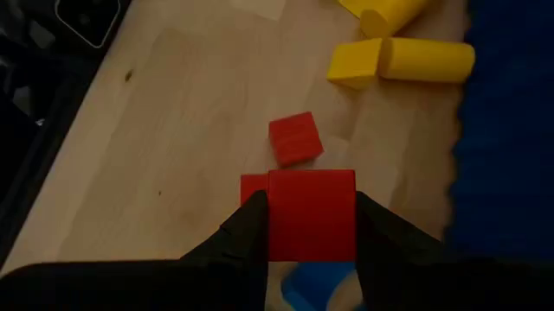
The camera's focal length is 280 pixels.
- What depth would a depth sensor at the camera report for the red block seen at (x=312, y=214)?
- 9.3 cm.
- Along the viewing direction, how far away is the spot at pixel (x=172, y=231)?
- 20.2 cm.
- Find the distance between the spot at pixel (x=117, y=254) and the camera.
- 19.9 cm.
- Verify: the spot at pixel (x=513, y=211) has smaller depth from the camera than the spot at pixel (x=173, y=66).
- Yes.
- Based on this photo, what's the distance between the spot at pixel (x=245, y=24) and the spot at pixel (x=173, y=66)?
- 6.7 cm.
